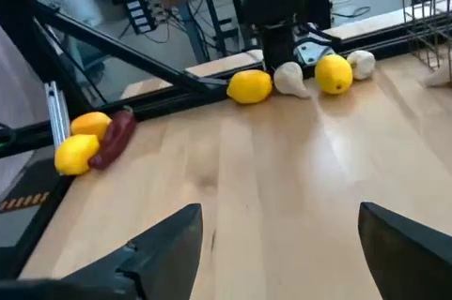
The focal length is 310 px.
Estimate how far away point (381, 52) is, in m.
0.48
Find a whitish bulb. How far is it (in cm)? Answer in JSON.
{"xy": [289, 84], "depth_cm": 45.6}
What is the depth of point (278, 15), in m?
0.42
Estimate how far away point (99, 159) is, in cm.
43.0
